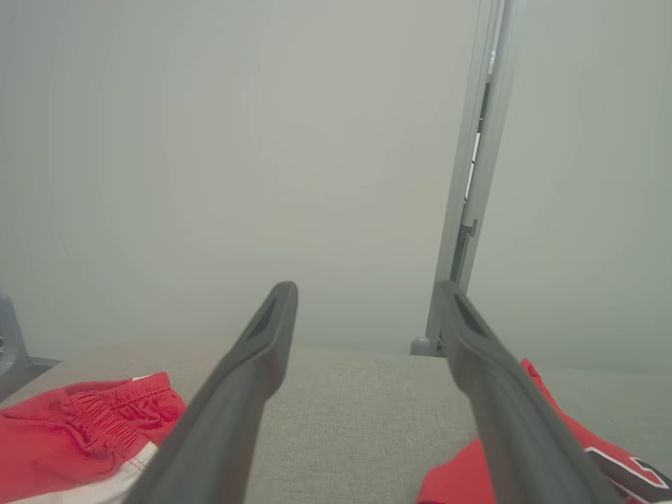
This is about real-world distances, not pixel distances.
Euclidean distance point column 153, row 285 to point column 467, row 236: 26.0 inches
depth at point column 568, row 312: 26.2 inches
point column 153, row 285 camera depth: 30.1 inches
